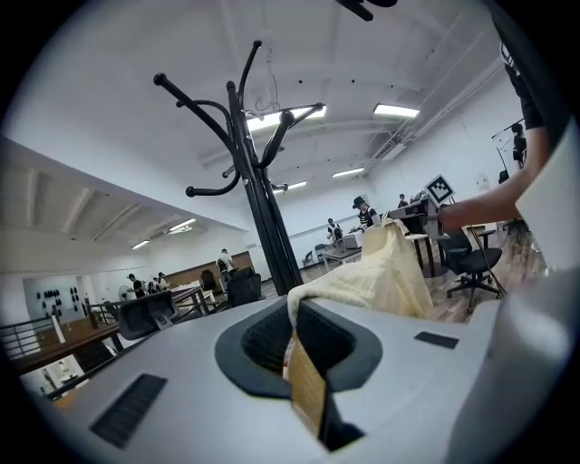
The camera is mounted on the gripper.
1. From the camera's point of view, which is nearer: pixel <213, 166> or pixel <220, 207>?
Pixel <213, 166> is nearer the lens.
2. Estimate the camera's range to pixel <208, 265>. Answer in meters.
Around 4.93 meters.
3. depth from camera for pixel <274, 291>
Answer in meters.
Somewhere near 3.71 meters.
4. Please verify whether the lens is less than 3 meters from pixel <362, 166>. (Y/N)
N.
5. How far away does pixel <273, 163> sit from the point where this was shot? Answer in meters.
It's 3.54 meters away.
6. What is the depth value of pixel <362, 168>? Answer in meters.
Looks like 4.23 meters.
